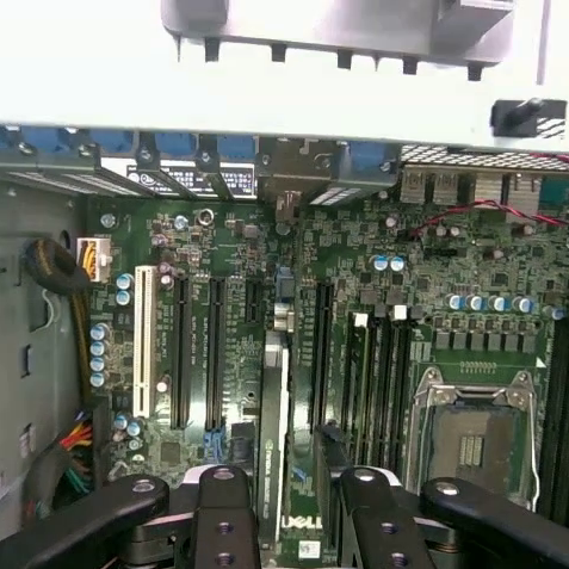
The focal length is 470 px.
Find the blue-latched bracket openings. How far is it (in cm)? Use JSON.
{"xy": [181, 150], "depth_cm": 15.2}
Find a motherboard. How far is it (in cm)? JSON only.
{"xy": [456, 309], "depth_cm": 27.5}
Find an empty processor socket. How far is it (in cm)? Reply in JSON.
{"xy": [475, 434], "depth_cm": 28.2}
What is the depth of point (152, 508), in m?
0.092
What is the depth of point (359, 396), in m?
0.279
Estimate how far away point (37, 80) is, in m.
0.115
